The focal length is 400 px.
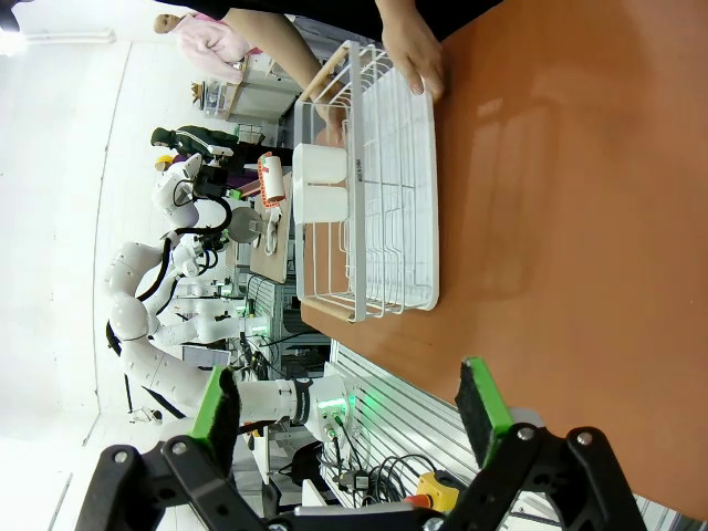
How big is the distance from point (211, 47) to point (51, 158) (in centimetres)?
173.7

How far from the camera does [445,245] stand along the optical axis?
0.625m

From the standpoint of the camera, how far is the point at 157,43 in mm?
2935

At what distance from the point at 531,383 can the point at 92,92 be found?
380.8cm

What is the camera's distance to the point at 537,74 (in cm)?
44.3

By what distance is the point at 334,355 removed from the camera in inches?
47.64

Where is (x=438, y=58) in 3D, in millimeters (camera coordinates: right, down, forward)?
(132, -339, 560)

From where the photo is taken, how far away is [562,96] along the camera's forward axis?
405mm

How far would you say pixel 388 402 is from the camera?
0.903 meters

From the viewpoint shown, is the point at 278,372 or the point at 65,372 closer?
the point at 278,372

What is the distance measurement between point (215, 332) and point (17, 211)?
2197 millimetres

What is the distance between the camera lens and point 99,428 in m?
2.675

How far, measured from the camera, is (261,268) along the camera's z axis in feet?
7.542

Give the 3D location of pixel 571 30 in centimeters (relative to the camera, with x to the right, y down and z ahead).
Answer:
(26.7, -29.9, 37.8)

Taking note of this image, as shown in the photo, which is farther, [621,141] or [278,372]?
[278,372]

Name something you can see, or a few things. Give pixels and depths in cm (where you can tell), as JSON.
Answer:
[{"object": "table", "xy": [575, 166], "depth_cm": 39.3}, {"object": "rack", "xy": [376, 188]}]

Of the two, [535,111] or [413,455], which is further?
[413,455]

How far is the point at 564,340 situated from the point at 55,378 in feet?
12.138
